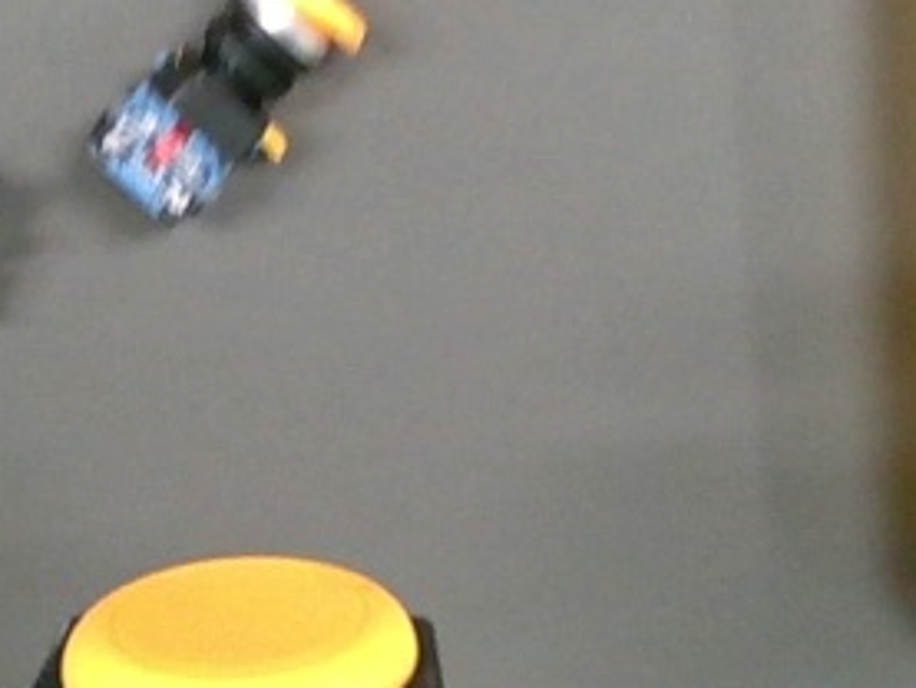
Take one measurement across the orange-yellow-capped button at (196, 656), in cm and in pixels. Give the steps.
Real size ≈ 3.9 cm
Edge pixels: (61, 656), (418, 656)
Size in the image = 418 − 61 = 357 px
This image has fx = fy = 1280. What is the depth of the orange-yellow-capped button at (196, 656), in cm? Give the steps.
Depth = focal length × real size / size in the image = 1280 × 3.9 / 357 = 14.0 cm
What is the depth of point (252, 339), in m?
0.375
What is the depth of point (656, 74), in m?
0.367
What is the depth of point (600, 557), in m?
0.394
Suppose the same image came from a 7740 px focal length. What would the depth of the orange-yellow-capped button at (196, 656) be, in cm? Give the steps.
Depth = focal length × real size / size in the image = 7740 × 3.9 / 357 = 84.6 cm
